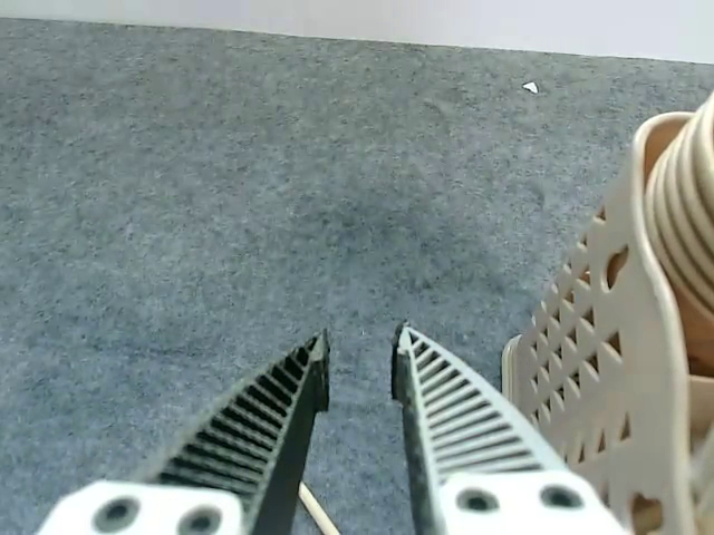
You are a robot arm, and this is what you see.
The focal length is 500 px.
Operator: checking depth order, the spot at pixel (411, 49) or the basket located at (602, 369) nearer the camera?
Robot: basket located at (602, 369)
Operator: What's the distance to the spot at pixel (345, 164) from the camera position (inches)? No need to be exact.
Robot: 14
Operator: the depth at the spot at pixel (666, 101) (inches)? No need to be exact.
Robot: 15
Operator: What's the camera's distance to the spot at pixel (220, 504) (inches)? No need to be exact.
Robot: 3
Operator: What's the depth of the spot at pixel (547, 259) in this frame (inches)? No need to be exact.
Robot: 12
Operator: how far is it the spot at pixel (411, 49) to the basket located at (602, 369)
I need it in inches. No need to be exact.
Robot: 13
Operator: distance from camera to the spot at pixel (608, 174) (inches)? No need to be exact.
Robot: 13
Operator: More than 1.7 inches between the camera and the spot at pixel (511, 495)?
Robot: yes
